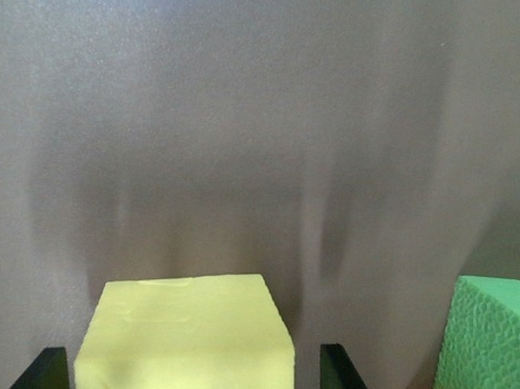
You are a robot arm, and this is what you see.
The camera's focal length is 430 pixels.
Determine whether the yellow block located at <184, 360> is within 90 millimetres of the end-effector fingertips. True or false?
true
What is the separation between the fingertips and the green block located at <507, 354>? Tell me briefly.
The green block located at <507, 354> sits 117 millimetres from the gripper's fingertips.
